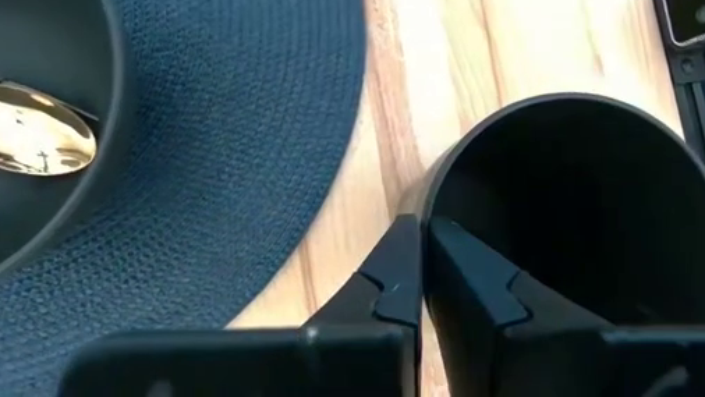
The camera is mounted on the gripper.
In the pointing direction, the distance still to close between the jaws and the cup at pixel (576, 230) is 4 centimeters.
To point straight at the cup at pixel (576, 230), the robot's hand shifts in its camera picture down.
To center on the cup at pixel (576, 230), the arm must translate right.
